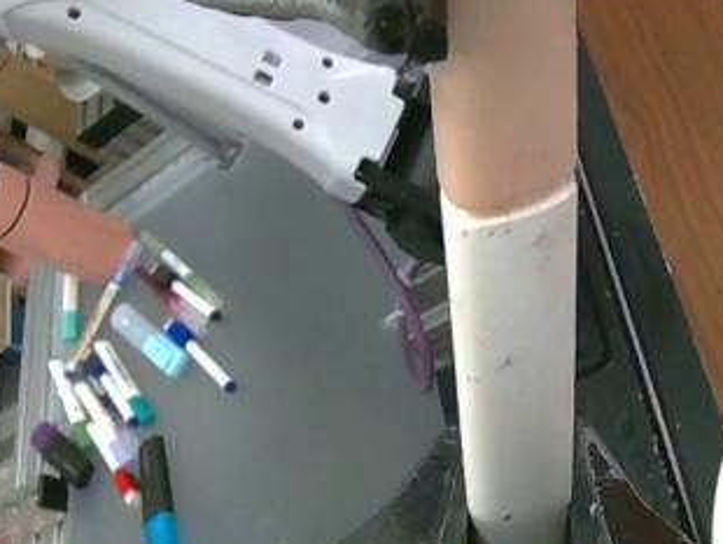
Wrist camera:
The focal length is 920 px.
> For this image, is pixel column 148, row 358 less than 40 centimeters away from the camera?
no
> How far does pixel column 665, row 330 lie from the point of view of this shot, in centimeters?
49.5 centimeters
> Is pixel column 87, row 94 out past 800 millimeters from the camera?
yes
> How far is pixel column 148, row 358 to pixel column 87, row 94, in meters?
0.455 meters
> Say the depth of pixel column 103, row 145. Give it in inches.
47.0 inches
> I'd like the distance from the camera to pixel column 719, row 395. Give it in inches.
18.0 inches
